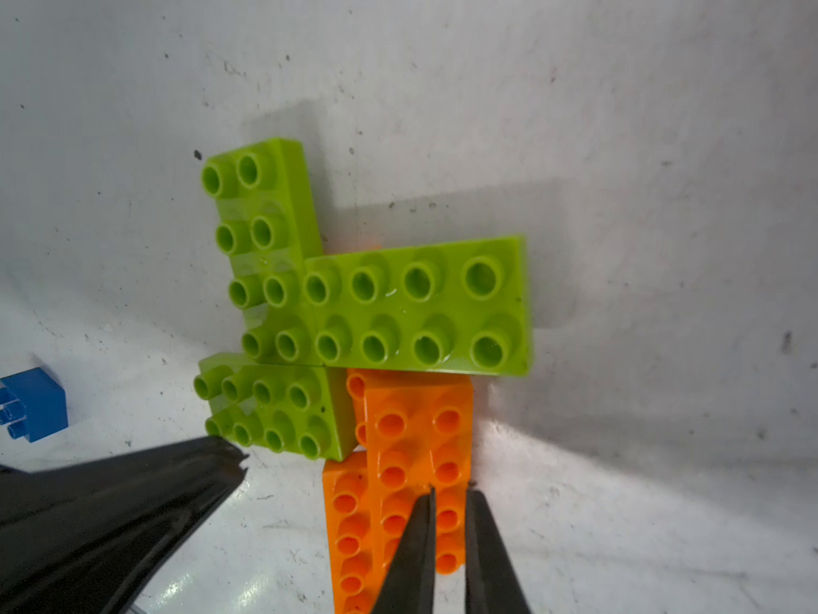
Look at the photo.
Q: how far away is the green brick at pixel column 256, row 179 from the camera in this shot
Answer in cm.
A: Maybe 10.2 cm.
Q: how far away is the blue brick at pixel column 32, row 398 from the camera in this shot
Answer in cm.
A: Maybe 22.7 cm.
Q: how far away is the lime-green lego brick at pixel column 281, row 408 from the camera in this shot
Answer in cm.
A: Maybe 12.2 cm.
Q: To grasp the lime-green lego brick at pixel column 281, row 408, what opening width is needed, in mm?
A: Somewhere near 30 mm.
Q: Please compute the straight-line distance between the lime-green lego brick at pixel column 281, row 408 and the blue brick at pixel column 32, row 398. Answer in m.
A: They're about 0.232 m apart.
